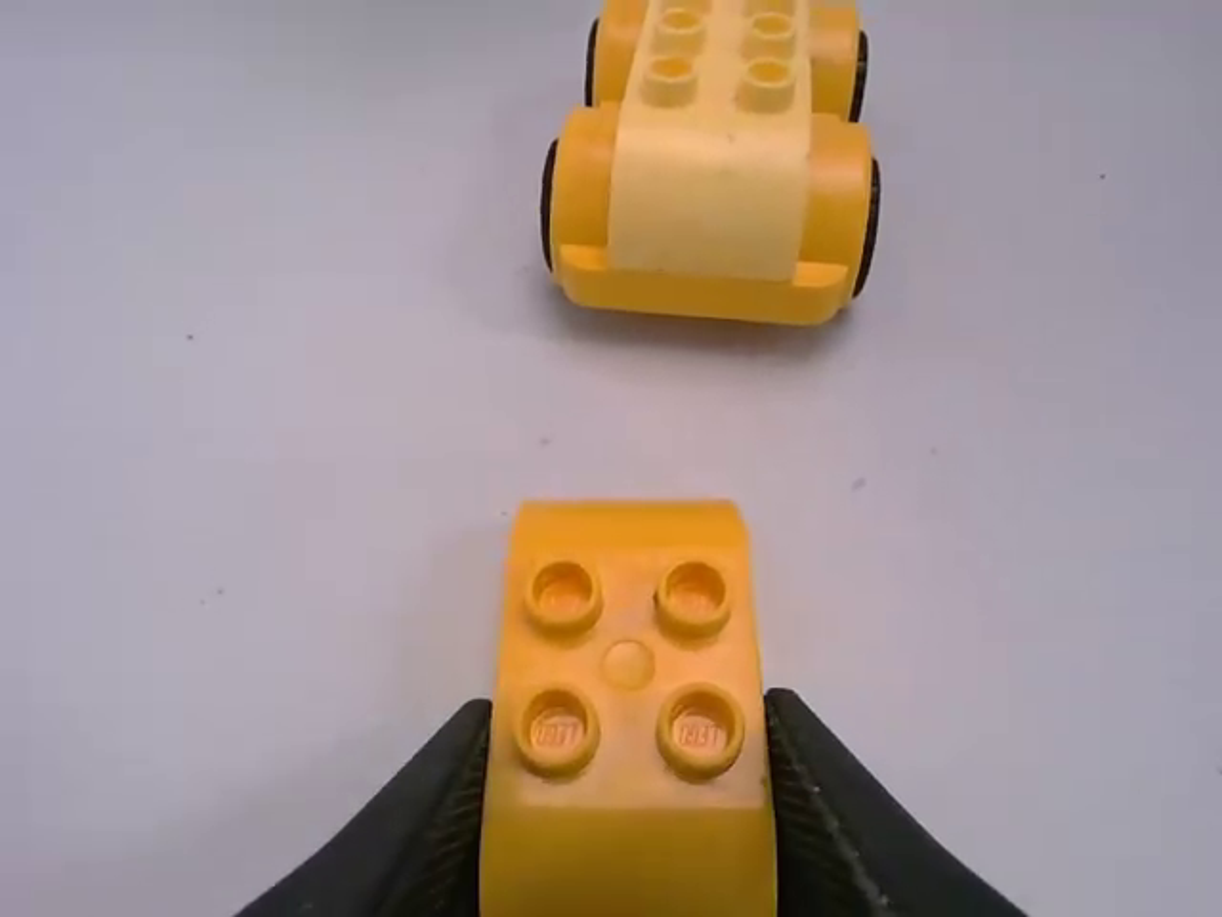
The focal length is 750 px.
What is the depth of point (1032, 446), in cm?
13.4
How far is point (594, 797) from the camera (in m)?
0.082
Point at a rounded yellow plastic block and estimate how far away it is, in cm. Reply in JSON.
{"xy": [625, 791], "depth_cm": 8.2}
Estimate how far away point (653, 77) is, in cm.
12.6
